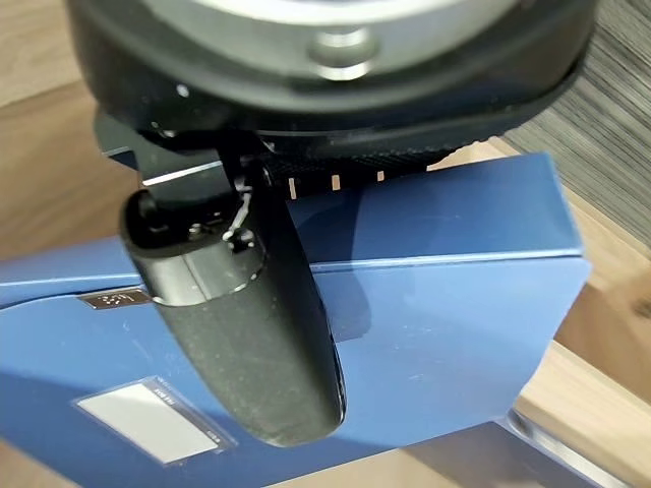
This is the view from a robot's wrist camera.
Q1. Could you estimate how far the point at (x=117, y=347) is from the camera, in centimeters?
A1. about 14.3 cm

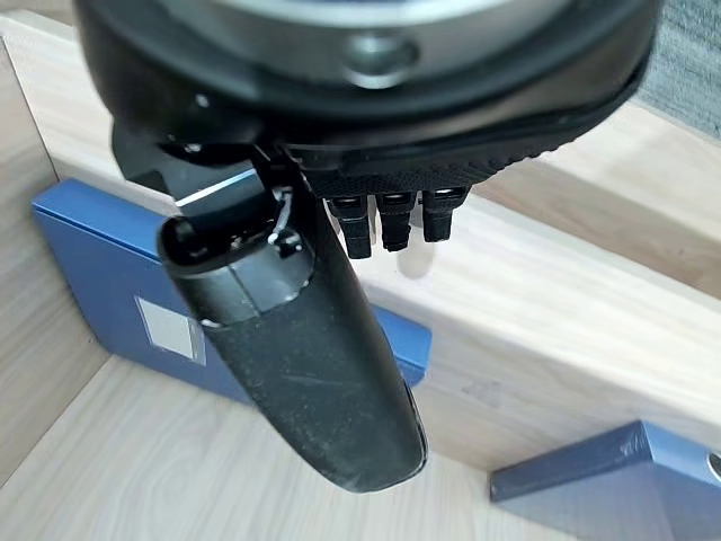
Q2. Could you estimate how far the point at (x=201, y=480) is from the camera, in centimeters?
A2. about 34.9 cm

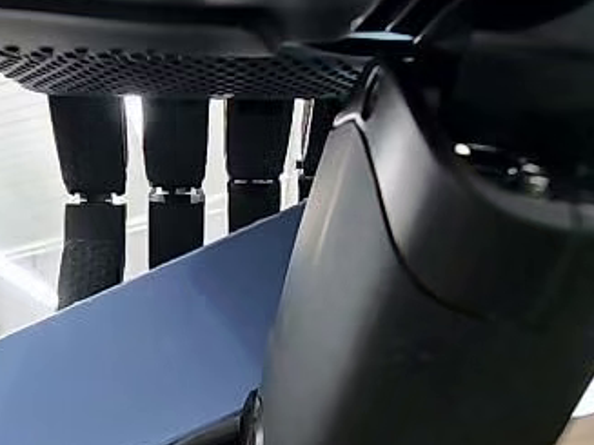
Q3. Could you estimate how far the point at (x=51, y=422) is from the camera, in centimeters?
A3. about 9.9 cm

